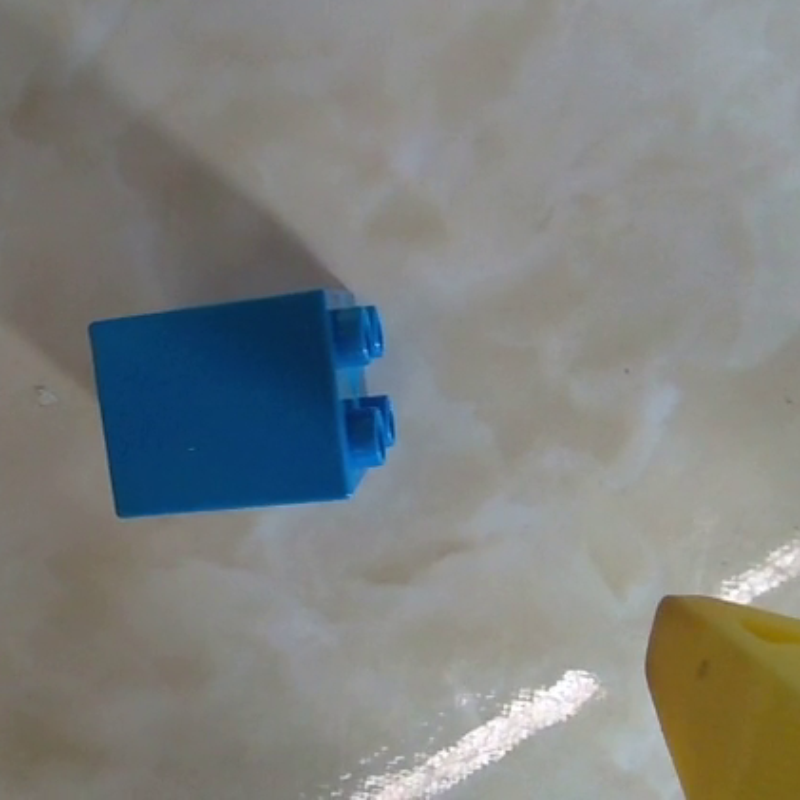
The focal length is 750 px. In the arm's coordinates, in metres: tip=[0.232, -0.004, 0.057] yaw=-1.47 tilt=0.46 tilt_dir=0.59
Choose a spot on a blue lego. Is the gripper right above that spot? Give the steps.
Blue lego: pixel (240, 405)
Going straight down, the gripper lands at: (377, 523)
Gap right in the picture ≈ -0.015 m
Gap up in the picture ≈ 0.027 m
Picture right, in the arm's axes = (cos(yaw), sin(yaw)) = (cos(-1.47), sin(-1.47)) = (0.101, -0.995)
Picture up, in the arm's axes = (-sin(yaw), cos(yaw)) = (0.995, 0.101)
Move = gap right × picture right + gap up × picture up = -0.015 × (0.101, -0.995) + 0.027 × (0.995, 0.101) = (0.025, 0.018) m
Goal = tip + move = (0.232, -0.004) + (0.025, 0.018) = (0.257, 0.014) m
Length of the move = √(0.025² + 0.018²) = 0.031 m
Lined up (within 0.02 m)? 0.031 ≥ 0.02, so no
